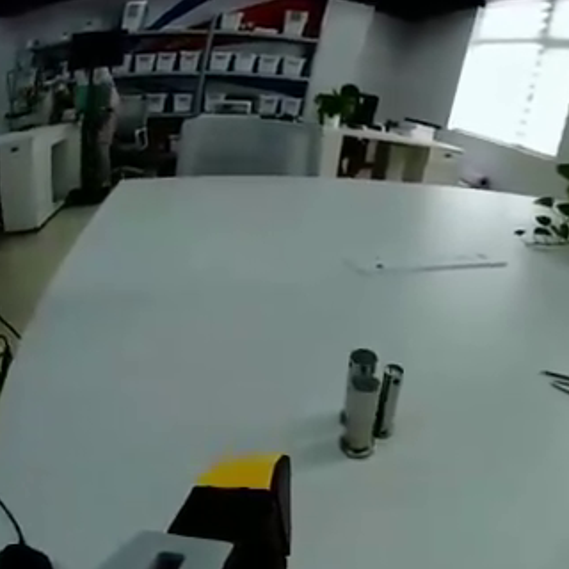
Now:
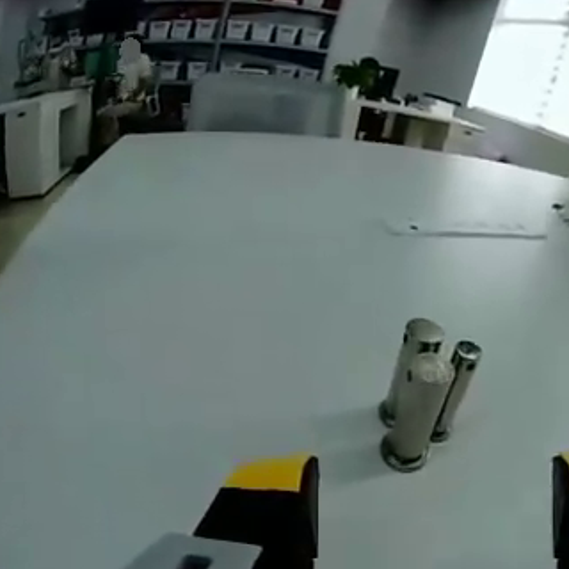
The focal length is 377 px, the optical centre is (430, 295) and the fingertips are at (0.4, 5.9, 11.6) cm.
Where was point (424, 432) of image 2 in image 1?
[367, 430]
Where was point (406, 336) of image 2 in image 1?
[351, 363]
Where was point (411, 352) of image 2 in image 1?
[355, 374]
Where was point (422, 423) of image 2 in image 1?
[366, 423]
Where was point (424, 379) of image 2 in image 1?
[364, 392]
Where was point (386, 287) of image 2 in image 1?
[349, 321]
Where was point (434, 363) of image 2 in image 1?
[372, 380]
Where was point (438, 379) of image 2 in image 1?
[373, 391]
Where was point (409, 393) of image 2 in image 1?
[356, 403]
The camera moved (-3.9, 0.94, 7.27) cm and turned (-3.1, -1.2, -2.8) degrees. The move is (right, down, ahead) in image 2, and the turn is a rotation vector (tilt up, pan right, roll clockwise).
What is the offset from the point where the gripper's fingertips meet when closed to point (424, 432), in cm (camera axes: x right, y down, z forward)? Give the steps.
In image 1: (367, 430)
Lens distortion: too large to triangulate
Depth: about 17.4 cm
Right of the camera: about -0.3 cm
Down from the camera: about 6.7 cm
From the fingertips = (right, down, depth) - fingertips = (-0.3, 6.7, 17.4) - (0.4, 5.9, 11.6) = (-0.7, 0.8, 5.8) cm
Would the fingertips close on that exact spot? no
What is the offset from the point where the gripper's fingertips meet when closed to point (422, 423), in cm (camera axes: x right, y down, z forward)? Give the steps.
In image 1: (366, 423)
Lens distortion: too large to triangulate
Depth: about 17.0 cm
Right of the camera: about -0.3 cm
Down from the camera: about 6.0 cm
From the fingertips = (right, down, depth) - fingertips = (-0.3, 6.0, 17.0) - (0.4, 5.9, 11.6) = (-0.7, 0.1, 5.4) cm
Would the fingertips close on that exact spot? no
